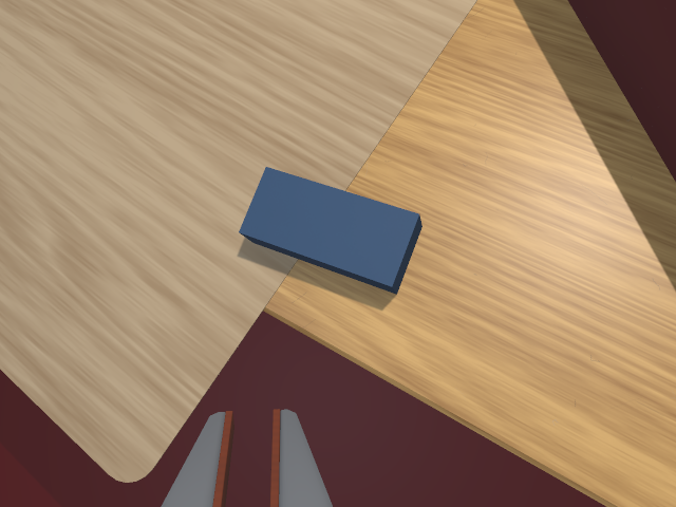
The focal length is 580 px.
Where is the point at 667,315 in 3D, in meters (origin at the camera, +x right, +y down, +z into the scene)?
(0.120, 0.023, 0.219)

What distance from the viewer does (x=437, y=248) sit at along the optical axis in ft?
0.791

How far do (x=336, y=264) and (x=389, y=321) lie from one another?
33 mm

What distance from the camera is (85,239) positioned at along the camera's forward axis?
0.903 feet

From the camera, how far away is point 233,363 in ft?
3.217

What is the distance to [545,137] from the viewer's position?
0.243 metres

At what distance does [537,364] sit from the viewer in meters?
0.224

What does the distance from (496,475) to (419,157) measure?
2.433ft

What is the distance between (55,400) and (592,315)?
23.3 cm

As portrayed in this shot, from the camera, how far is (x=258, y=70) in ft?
0.908

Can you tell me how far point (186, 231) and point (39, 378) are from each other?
0.098m

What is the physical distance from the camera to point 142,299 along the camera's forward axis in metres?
0.262

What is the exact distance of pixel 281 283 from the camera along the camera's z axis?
25.1 cm

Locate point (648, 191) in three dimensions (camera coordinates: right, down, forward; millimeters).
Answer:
(119, -24, 230)

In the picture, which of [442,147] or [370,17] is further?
[370,17]

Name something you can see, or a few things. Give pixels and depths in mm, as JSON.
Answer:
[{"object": "block", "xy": [333, 228], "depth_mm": 232}]
